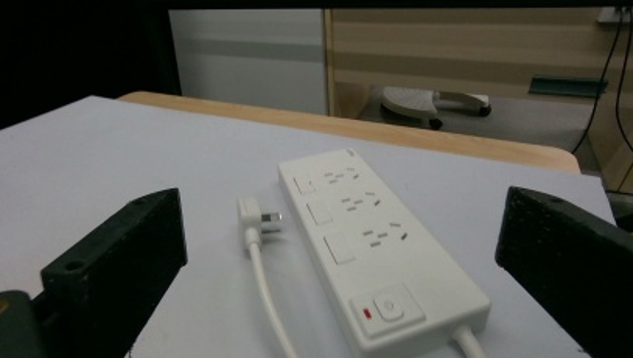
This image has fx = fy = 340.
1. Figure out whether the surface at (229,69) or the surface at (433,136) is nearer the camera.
The surface at (433,136) is closest.
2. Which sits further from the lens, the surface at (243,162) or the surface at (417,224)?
It would be the surface at (243,162).
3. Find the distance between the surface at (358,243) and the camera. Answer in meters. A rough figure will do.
Depth: 0.25 m.
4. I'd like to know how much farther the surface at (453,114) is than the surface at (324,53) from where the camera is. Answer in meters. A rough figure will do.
It's 0.47 m deeper.
